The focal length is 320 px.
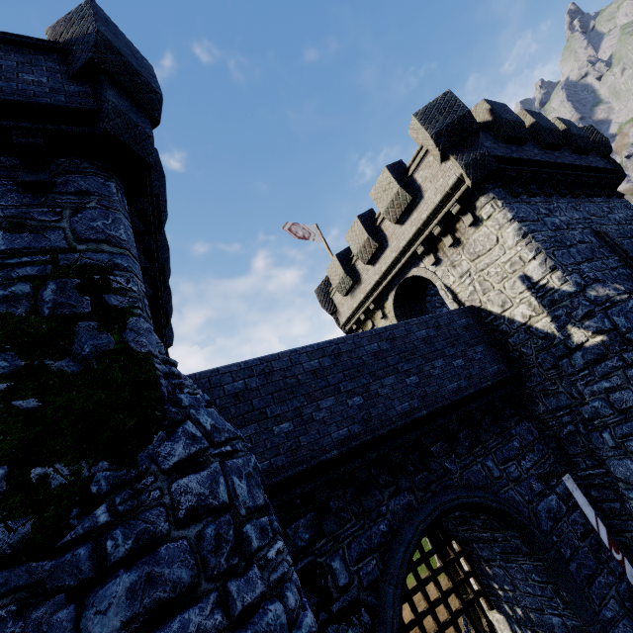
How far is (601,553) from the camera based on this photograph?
8.14m

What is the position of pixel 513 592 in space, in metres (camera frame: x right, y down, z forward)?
(5.44, 7.62, 8.72)

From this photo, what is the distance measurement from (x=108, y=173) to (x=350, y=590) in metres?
8.56

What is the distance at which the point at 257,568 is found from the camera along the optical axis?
3193 mm

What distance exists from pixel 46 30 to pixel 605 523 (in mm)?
17417

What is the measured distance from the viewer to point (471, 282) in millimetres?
10938

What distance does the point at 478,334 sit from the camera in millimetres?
10266

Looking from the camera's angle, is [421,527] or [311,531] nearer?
[311,531]

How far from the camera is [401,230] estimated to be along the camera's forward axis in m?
12.7

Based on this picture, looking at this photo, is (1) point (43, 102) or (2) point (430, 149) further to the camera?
(2) point (430, 149)

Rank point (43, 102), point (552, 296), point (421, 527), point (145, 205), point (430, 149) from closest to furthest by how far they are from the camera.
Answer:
point (43, 102) → point (145, 205) → point (421, 527) → point (552, 296) → point (430, 149)

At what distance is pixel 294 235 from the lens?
18.3m

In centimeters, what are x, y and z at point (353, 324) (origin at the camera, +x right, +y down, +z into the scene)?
(198, 45, 1688)

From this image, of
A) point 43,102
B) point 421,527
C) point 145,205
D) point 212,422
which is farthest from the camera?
point 421,527

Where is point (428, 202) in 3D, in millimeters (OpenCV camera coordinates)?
(4010, -4080, 11305)

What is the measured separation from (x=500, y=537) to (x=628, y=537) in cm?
323

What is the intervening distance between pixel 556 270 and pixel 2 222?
11651 mm

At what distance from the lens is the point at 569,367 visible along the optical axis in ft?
28.6

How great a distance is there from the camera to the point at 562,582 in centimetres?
730

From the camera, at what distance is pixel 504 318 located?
33.3 ft

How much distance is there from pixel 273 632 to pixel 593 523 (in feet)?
27.8

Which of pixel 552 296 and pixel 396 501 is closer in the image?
pixel 396 501

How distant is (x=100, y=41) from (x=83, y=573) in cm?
737
